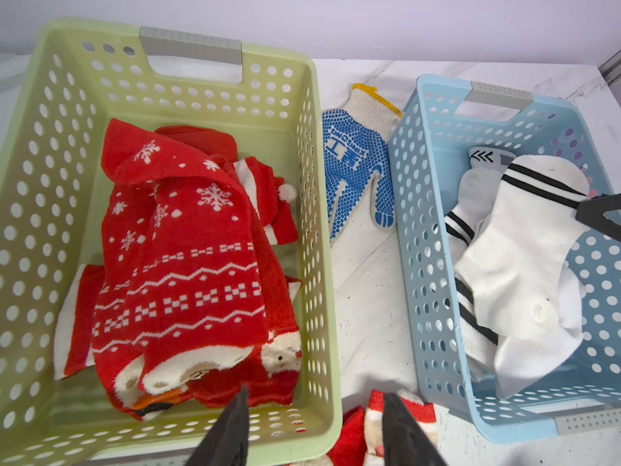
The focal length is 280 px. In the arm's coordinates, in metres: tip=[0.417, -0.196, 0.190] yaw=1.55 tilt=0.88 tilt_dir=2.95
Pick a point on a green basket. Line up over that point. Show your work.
Green basket: at (13, 425)
Spot straight below the gripper: (282, 390)
Error right in the image ≈ -0.169 m
Error up in the image ≈ -0.018 m
Image right, in the arm's axes = (cos(yaw), sin(yaw)) = (cos(1.55), sin(1.55)) = (0.021, 1.000)
Image up, in the arm's axes = (-sin(yaw), cos(yaw)) = (-1.000, 0.021)
Move = error right × image right + error up × image up = -0.169 × (0.021, 1.000) + (-0.018) × (-1.000, 0.021) = (0.014, -0.169) m
New position = tip + move = (0.417, -0.196) + (0.014, -0.169) = (0.431, -0.365) m
Distance to move = √(0.014² + (-0.169)²) = 0.170 m
Lined up before moving (within 0.02 m)? 0.170 ≥ 0.02, so no
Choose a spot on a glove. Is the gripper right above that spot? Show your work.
Glove: at (358, 127)
Spot straight below the gripper: (282, 390)
Error right in the image ≈ 0.077 m
Error up in the image ≈ 0.267 m
Image right, in the arm's axes = (cos(yaw), sin(yaw)) = (cos(1.55), sin(1.55)) = (0.021, 1.000)
Image up, in the arm's axes = (-sin(yaw), cos(yaw)) = (-1.000, 0.021)
Move = error right × image right + error up × image up = 0.077 × (0.021, 1.000) + 0.267 × (-1.000, 0.021) = (-0.265, 0.083) m
New position = tip + move = (0.417, -0.196) + (-0.265, 0.083) = (0.152, -0.113) m
Distance to move = √((-0.265)² + 0.083²) = 0.278 m
Lined up (within 0.02 m)? 0.278 ≥ 0.02, so no
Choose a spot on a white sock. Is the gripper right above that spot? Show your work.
White sock: at (510, 266)
Spot straight below the gripper: (282, 390)
Error right in the image ≈ 0.192 m
Error up in the image ≈ 0.093 m
Image right, in the arm's axes = (cos(yaw), sin(yaw)) = (cos(1.55), sin(1.55)) = (0.021, 1.000)
Image up, in the arm's axes = (-sin(yaw), cos(yaw)) = (-1.000, 0.021)
Move = error right × image right + error up × image up = 0.192 × (0.021, 1.000) + 0.093 × (-1.000, 0.021) = (-0.089, 0.194) m
New position = tip + move = (0.417, -0.196) + (-0.089, 0.194) = (0.328, -0.002) m
Distance to move = √((-0.089)² + 0.194²) = 0.213 m
Lined up (within 0.02 m)? 0.213 ≥ 0.02, so no
